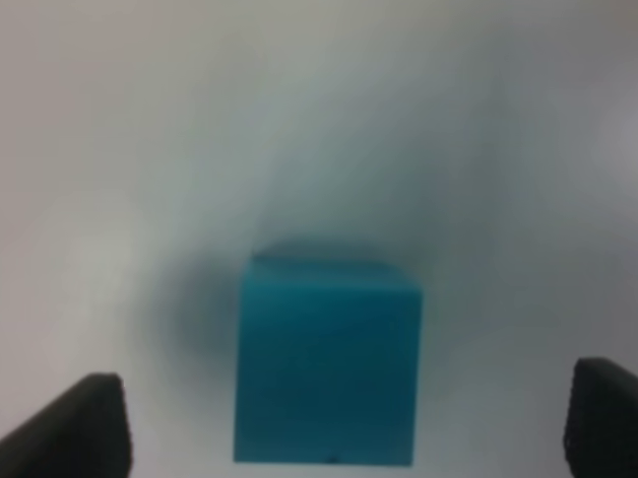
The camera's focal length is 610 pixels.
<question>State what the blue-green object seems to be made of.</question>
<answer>Possibly smooth plastic or painted wood</answer>
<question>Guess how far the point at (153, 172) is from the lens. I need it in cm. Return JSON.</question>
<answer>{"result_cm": 14.5}</answer>
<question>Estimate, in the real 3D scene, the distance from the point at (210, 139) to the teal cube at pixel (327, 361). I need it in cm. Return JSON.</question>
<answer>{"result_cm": 5.9}</answer>
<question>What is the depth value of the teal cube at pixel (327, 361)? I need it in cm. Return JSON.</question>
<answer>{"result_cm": 12.4}</answer>
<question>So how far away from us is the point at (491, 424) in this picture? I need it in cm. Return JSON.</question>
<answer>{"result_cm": 15.2}</answer>
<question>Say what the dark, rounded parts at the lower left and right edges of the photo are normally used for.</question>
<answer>They look like gripper fingertips, which are used for grasping and holding objects.</answer>
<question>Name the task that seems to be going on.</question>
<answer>Picking up or placing a block</answer>
